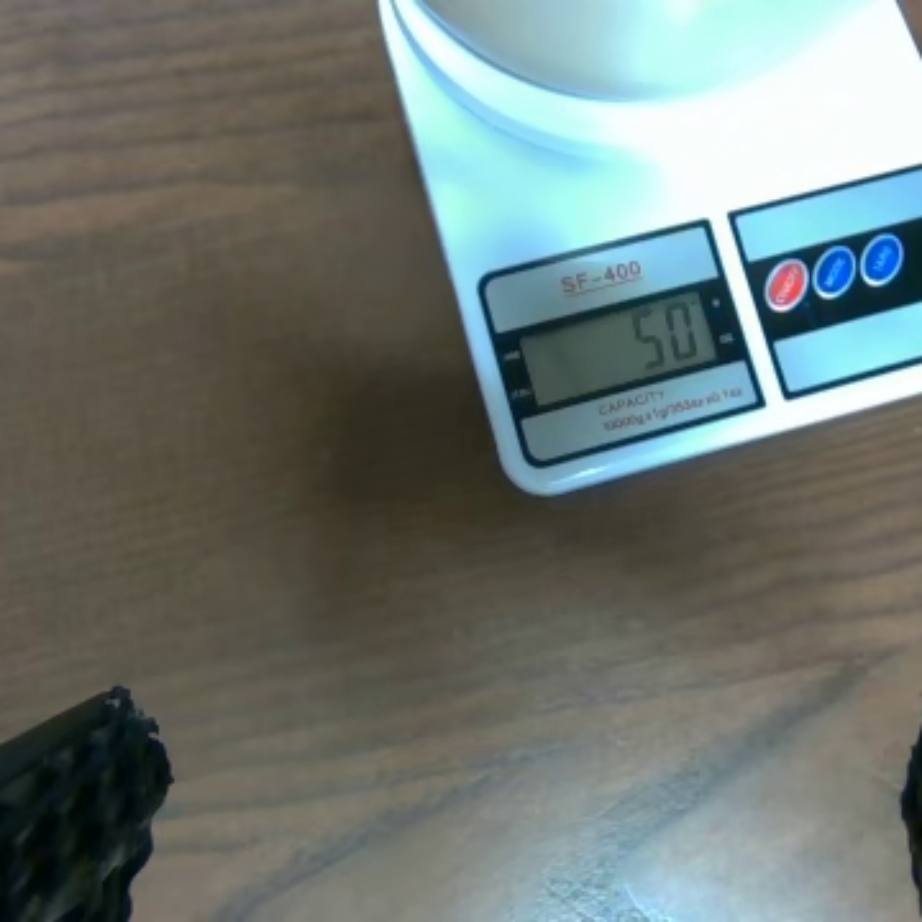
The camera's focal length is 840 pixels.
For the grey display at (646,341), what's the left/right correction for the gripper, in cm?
Just about 2.9 centimeters right.
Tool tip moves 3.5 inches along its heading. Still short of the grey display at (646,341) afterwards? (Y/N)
Y
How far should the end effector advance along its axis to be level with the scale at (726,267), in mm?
160 millimeters ahead.
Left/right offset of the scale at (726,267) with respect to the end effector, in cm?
For the scale at (726,267): 5.2 centimeters right.
